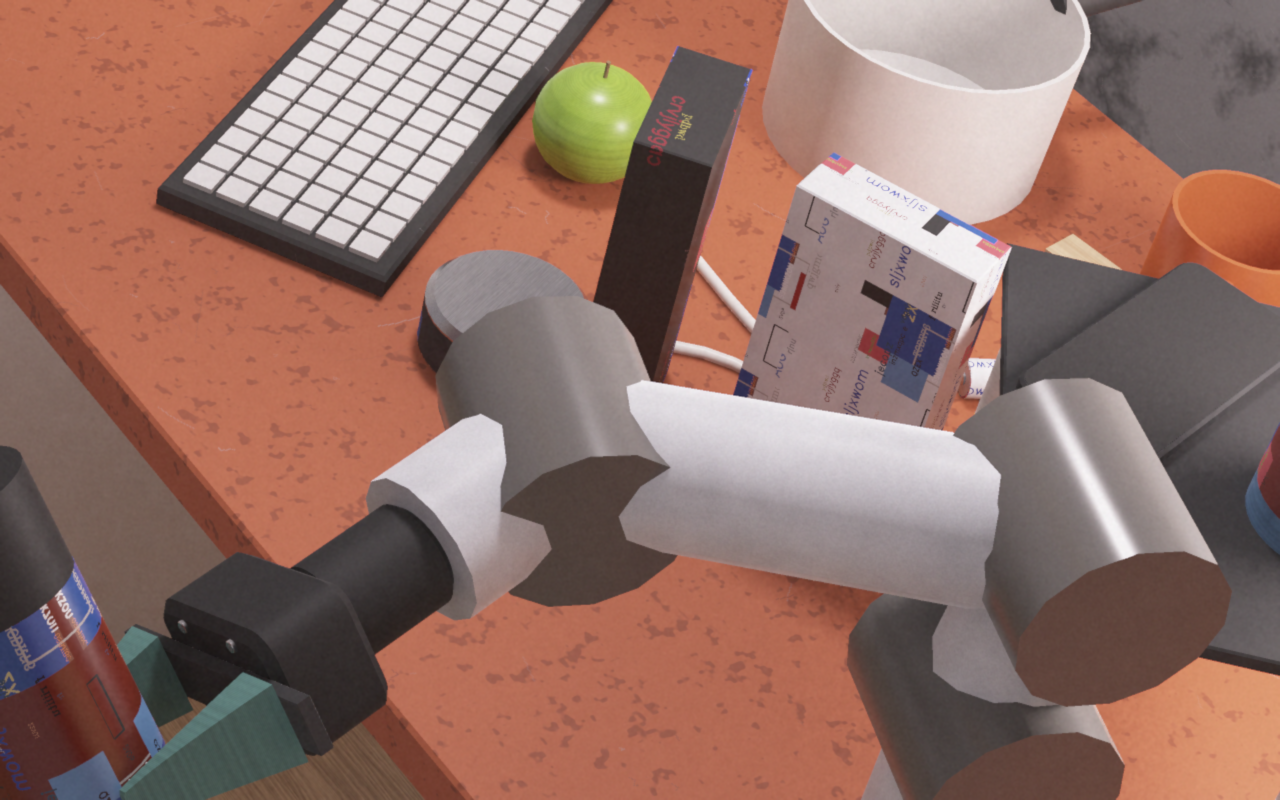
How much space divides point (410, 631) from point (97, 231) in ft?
0.991

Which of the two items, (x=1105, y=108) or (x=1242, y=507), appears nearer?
(x=1242, y=507)

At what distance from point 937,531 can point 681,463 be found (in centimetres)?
9.5

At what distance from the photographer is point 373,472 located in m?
1.328

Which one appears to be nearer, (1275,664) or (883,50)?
(1275,664)

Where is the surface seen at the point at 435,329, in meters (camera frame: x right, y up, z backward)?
(-0.101, 0.035, -1.370)

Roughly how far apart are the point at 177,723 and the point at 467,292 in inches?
38.97

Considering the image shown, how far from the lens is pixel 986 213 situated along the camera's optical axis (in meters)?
1.574

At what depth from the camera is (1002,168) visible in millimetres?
1551

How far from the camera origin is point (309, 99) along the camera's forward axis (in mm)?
1506

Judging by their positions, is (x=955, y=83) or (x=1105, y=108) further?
(x=1105, y=108)

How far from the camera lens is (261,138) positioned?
4.848 ft

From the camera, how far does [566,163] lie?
150.0 centimetres

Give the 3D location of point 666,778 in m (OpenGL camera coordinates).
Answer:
(0.012, -0.166, -1.223)

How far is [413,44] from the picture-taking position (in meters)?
1.564

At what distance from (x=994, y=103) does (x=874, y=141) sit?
2.74 inches

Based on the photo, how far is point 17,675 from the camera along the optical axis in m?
0.883
